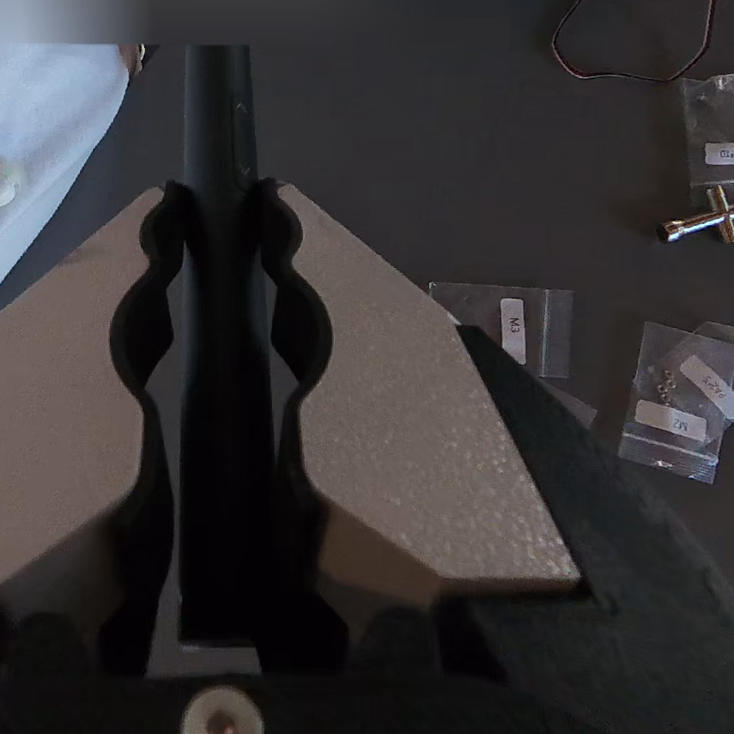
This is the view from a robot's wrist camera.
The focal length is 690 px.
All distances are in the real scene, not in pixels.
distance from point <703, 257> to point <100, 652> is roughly 12.7 in
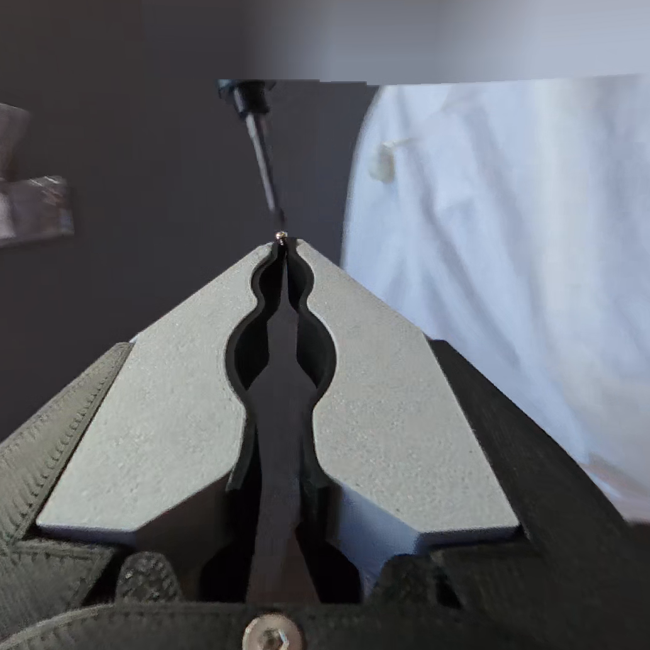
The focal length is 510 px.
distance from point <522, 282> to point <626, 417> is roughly 2.5 in
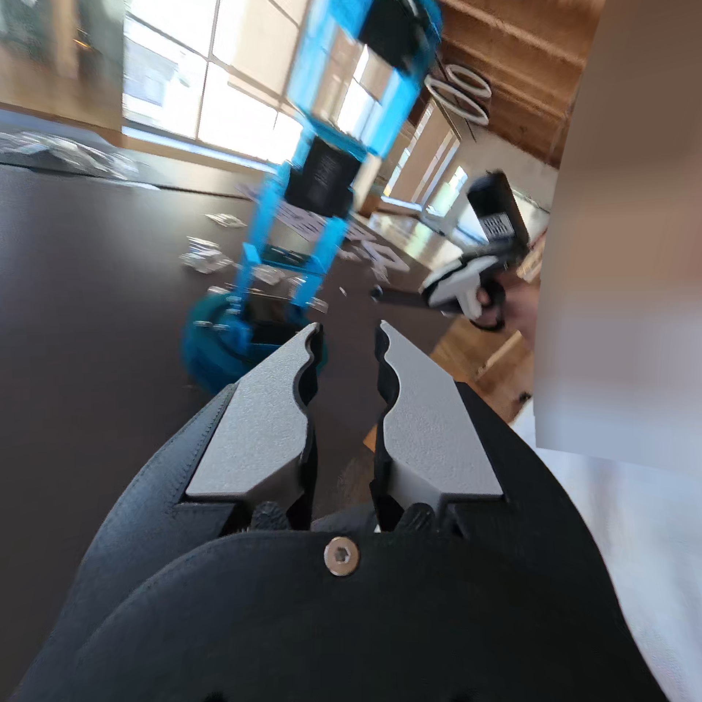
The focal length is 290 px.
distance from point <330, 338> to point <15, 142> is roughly 21.2 in
